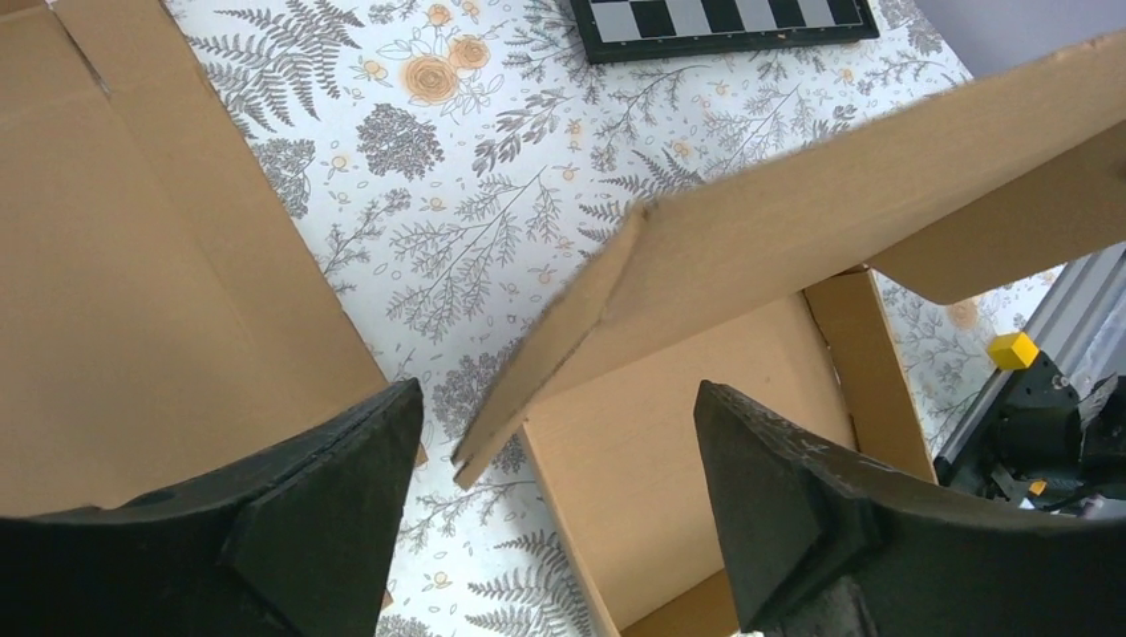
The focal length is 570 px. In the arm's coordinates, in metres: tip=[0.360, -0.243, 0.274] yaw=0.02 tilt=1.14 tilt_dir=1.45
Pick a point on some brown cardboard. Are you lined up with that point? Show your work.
Brown cardboard: pixel (185, 352)
Where the gripper would land, going straight down: (452, 439)
Offset right in the picture ≈ -0.167 m
Offset up in the picture ≈ 0.049 m
Picture right, in the arm's axes = (cos(yaw), sin(yaw)) = (cos(0.02), sin(0.02)) = (1.000, 0.020)
Picture up, in the arm's axes = (-sin(yaw), cos(yaw)) = (-0.020, 1.000)
Move = offset right × picture right + offset up × picture up = -0.167 × (1.000, 0.020) + 0.049 × (-0.020, 1.000) = (-0.168, 0.046) m
Goal = tip + move = (0.360, -0.243) + (-0.168, 0.046) = (0.192, -0.197) m
Length of the move = √((-0.168)² + 0.046²) = 0.174 m
Lined up (within 0.02 m)? 0.174 ≥ 0.02, so no
